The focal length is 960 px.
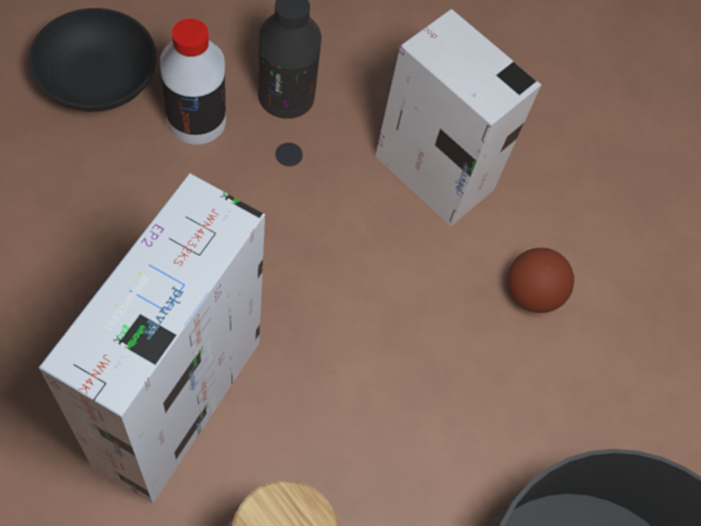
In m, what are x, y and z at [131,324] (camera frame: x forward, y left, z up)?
(0.570, 0.129, -0.037)

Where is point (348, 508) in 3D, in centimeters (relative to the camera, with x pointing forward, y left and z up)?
(75.5, 0.2, -19.3)

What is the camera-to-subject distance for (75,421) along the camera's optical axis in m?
0.63

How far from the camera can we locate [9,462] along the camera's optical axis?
2.445ft

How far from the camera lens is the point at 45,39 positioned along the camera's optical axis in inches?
35.30

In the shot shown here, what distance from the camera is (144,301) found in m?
0.58

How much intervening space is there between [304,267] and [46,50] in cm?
32.1

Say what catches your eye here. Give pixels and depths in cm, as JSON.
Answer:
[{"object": "ball", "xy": [541, 280], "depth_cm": 80.4}, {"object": "coin", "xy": [288, 154], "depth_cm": 89.4}, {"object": "bowl", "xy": [93, 59], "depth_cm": 91.8}, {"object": "box", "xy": [453, 115], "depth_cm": 76.6}]

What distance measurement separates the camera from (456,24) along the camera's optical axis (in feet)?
2.54

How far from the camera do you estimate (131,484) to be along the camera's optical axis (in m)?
0.72

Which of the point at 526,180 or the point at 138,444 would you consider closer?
the point at 138,444

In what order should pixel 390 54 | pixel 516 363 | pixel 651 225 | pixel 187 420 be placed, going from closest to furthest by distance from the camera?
pixel 187 420 < pixel 516 363 < pixel 651 225 < pixel 390 54

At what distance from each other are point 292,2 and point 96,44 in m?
0.22

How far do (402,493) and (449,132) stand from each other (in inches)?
11.50

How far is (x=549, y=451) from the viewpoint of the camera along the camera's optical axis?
31.22 inches

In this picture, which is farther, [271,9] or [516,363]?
[271,9]

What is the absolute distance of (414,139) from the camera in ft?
2.73

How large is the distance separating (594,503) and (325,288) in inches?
11.18
